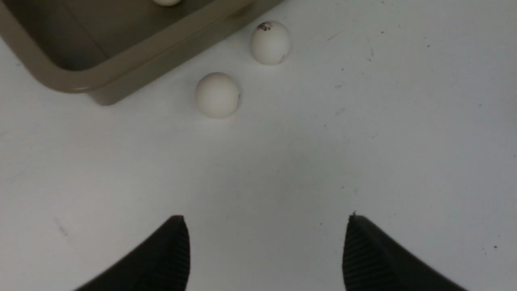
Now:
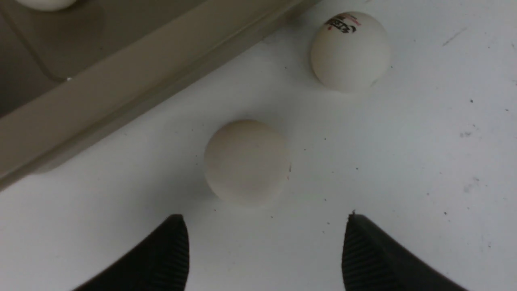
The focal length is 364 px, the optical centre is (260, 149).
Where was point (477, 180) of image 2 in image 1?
[344, 109]
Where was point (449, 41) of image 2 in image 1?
[329, 38]
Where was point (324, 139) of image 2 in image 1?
[260, 89]
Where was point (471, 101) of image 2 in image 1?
[342, 69]
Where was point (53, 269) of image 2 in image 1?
[121, 149]
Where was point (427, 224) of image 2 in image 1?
[316, 130]
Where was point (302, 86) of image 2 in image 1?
[247, 62]
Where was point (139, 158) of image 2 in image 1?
[161, 98]
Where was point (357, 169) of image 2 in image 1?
[278, 104]
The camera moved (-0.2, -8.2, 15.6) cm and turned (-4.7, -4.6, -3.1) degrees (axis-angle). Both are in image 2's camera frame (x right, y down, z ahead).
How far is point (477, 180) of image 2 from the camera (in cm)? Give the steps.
In image 1: (344, 109)
Lens distortion: small
Corrected for the turn = (344, 109) rotated by (4.7, 4.6, 3.1) degrees = (380, 83)
Disparity in x = 380 − 477 = -97 px
Pixels from centre = 380 − 260 = 120 px
Depth = (focal length × move right − pixels from centre × move ahead) / disparity = (364 × (-0.2) − 120 × 15.6) / (-97) = (-72.8 − 1872) / (-97) = -1944.8 / (-97) = 20.0 cm
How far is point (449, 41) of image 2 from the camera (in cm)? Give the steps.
In image 1: (329, 38)
Lens distortion: small
Corrected for the turn = (329, 38) rotated by (4.7, 4.6, 3.1) degrees = (369, 7)
Disparity in x = 369 − 449 = -80 px
Pixels from centre = 369 − 260 = 109 px
Depth = (focal length × move right − pixels from centre × move ahead) / disparity = (364 × (-0.2) − 109 × 15.6) / (-80) = (-72.8 − 1700.4) / (-80) = -1773.2 / (-80) = 22.2 cm
